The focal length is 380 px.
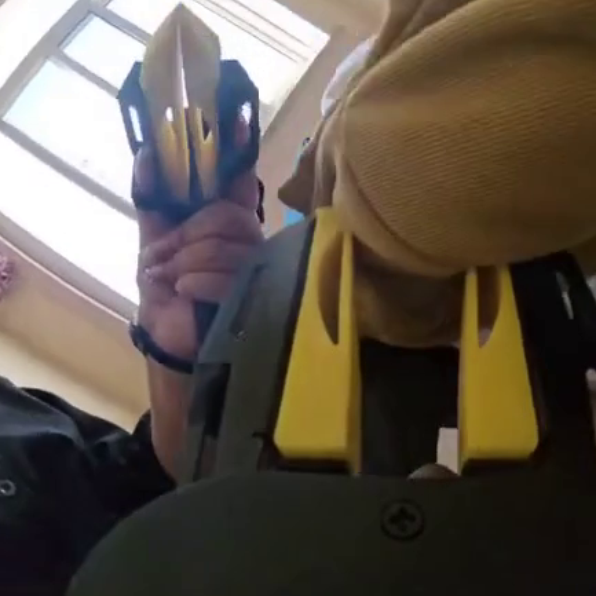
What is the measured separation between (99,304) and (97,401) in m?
0.448

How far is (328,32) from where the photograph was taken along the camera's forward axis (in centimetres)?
194.7

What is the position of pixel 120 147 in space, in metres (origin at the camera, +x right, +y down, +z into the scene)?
(-0.999, -0.750, 1.927)

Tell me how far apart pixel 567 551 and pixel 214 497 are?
5.2 cm

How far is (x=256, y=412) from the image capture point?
74mm

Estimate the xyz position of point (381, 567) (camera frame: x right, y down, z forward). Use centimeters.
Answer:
(0.9, 3.7, 4.5)

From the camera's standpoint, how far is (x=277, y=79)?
2.134 metres

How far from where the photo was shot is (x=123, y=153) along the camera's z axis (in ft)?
6.335

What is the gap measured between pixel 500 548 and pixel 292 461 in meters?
0.037

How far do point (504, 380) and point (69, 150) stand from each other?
235.8 centimetres

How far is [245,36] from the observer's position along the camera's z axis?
209.4 cm

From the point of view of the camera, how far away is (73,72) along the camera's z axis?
1.857 metres

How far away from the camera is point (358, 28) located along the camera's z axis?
1.965 meters

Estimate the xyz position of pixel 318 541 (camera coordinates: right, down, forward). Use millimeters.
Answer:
(1, 34, 50)

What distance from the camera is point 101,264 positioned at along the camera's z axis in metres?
1.909

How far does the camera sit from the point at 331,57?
1948 millimetres
